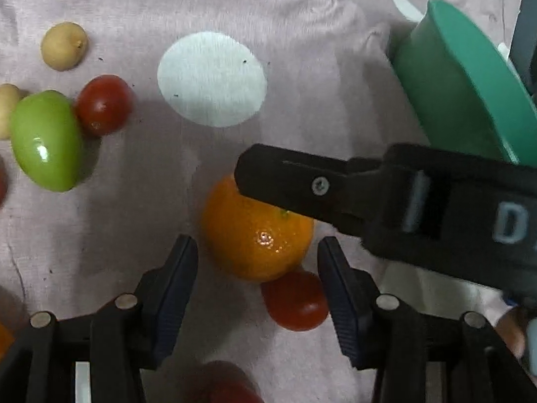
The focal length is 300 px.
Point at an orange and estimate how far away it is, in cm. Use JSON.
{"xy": [254, 240], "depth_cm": 10.7}
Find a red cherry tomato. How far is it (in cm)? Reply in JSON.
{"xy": [103, 106], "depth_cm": 11.6}
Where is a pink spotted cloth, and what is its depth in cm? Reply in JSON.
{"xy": [251, 1], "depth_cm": 18.1}
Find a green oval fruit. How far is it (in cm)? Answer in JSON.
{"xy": [43, 126], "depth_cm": 9.4}
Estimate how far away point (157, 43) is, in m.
0.166
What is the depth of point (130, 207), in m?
0.124
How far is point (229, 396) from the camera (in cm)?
9.0
